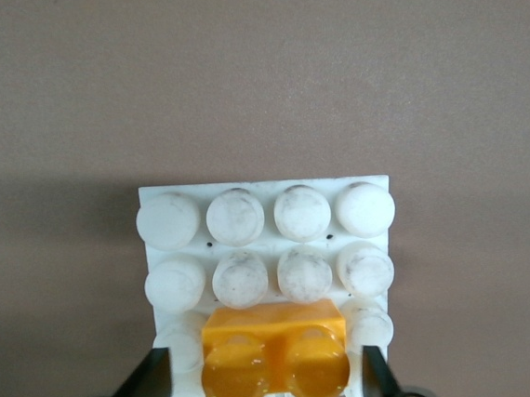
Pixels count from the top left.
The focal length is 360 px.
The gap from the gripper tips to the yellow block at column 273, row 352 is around 1.4 cm.
